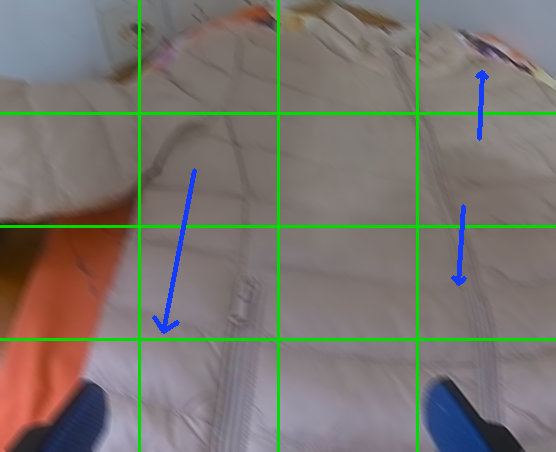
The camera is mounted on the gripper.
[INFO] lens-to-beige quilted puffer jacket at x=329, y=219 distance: 23.0 centimetres.
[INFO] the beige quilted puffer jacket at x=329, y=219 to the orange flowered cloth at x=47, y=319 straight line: 18.3 centimetres.
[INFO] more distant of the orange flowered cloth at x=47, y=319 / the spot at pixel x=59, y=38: The spot at pixel x=59, y=38.
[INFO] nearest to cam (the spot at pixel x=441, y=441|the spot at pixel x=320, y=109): The spot at pixel x=441, y=441.
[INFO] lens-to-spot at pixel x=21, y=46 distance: 31.3 centimetres.
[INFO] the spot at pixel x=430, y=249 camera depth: 21.7 centimetres.
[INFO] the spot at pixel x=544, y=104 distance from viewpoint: 30.8 centimetres.
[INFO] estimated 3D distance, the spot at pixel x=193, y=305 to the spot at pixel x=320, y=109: 18.9 centimetres.
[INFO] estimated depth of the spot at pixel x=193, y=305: 19.3 centimetres.
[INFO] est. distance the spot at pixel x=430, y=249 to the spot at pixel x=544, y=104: 24.2 centimetres.
